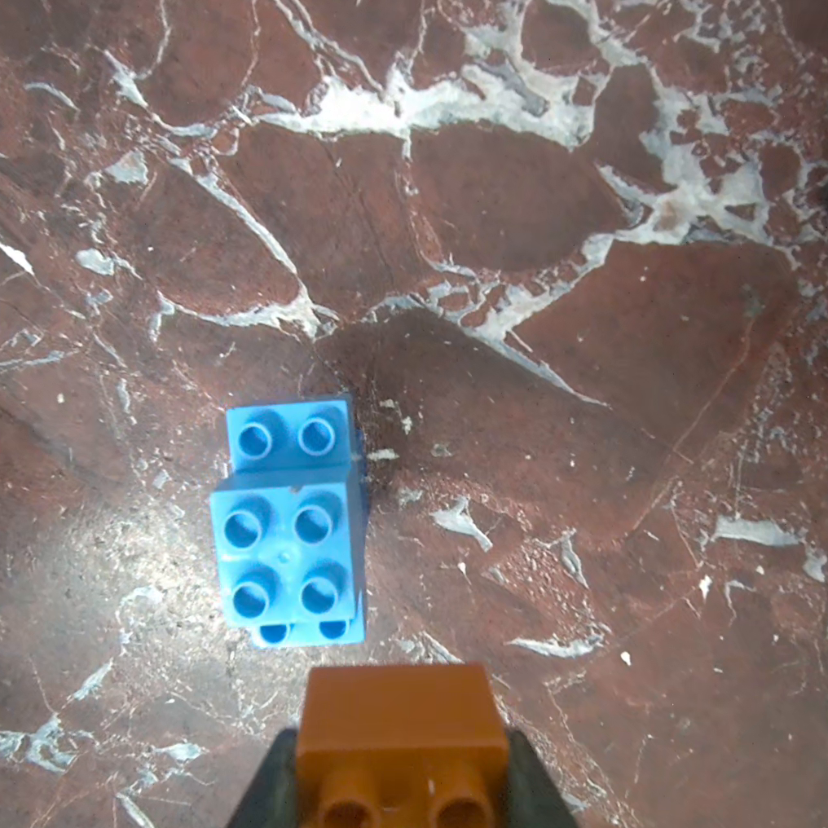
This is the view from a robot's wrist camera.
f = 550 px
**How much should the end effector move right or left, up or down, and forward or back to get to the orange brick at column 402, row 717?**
right by 0.0 cm, up by 1.5 cm, back by 0.5 cm

